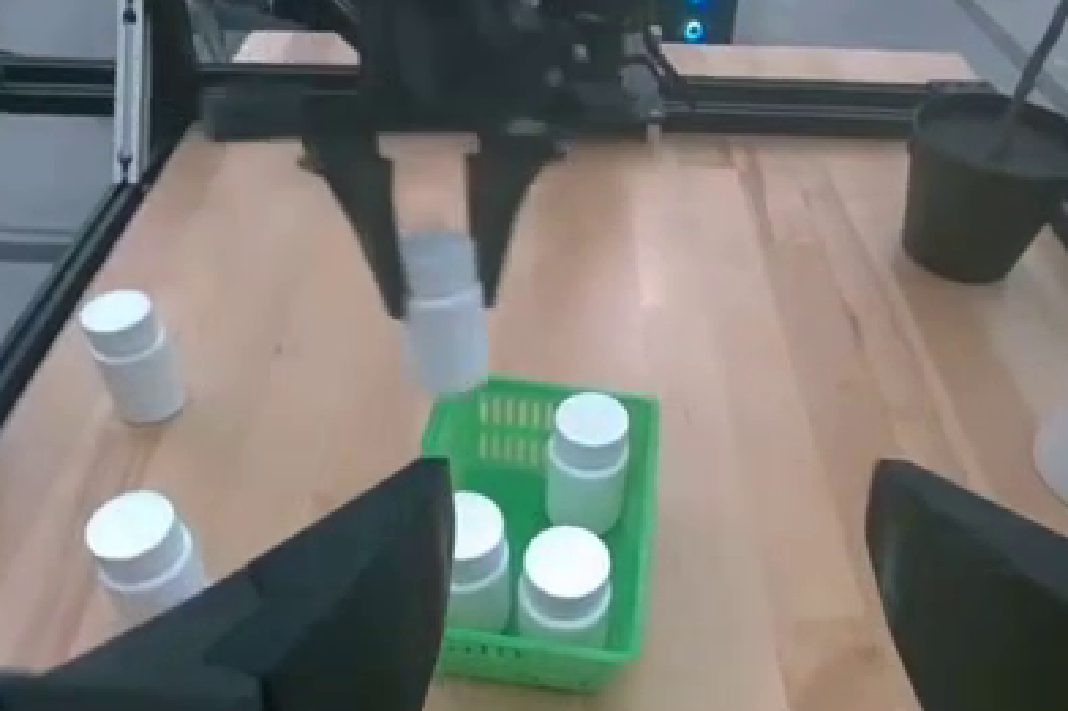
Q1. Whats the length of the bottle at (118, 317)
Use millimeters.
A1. 78 mm

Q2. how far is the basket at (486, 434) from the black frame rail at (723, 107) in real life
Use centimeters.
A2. 44 cm

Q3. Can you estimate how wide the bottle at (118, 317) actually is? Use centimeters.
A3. 4 cm

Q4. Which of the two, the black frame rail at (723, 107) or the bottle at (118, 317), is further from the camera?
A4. the black frame rail

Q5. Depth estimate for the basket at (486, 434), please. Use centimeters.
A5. 49 cm

